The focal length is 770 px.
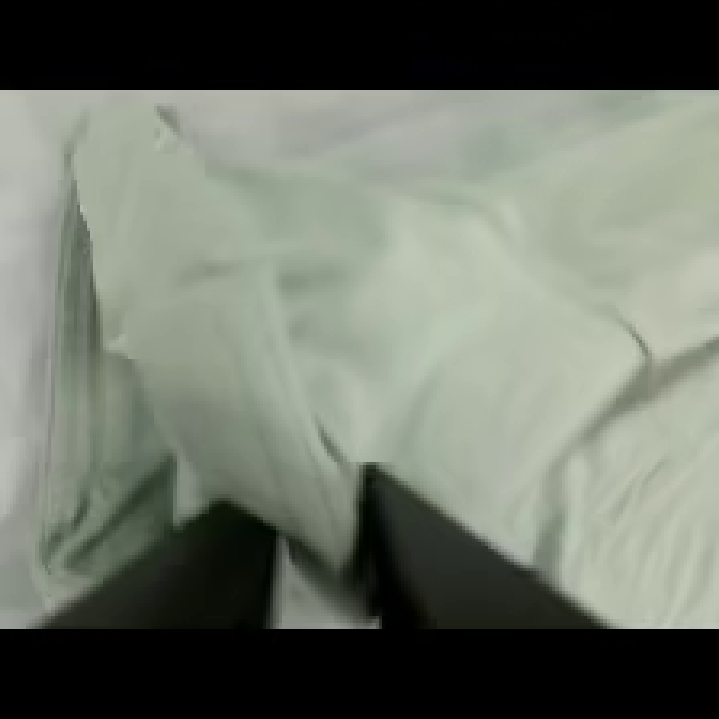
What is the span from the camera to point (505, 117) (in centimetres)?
33.1

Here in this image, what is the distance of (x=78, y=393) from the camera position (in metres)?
0.258

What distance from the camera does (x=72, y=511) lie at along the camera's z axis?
26.0 cm

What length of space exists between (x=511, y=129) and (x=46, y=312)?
208mm

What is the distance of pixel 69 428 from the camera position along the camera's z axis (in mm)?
258

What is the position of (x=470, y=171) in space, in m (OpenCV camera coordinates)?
(0.057, -0.085, 0.326)

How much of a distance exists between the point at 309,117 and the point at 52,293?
0.374 feet

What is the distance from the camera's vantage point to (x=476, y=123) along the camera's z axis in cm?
32.4

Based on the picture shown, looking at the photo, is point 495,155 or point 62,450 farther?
point 495,155

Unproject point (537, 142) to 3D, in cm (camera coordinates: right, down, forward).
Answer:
(9.0, -10.1, 34.0)

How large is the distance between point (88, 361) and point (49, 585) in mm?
77

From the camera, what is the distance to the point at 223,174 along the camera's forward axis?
0.895 ft

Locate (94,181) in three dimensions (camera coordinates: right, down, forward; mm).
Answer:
(-77, -62, 249)

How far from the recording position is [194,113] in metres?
0.267

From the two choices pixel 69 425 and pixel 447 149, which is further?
pixel 447 149

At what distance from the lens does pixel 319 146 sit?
29.1 centimetres

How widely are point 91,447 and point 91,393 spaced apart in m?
0.019

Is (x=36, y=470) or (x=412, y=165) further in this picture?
(x=412, y=165)

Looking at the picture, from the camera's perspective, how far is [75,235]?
252 mm

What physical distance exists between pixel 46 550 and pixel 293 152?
16.6 centimetres

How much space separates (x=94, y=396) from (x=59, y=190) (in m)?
0.068
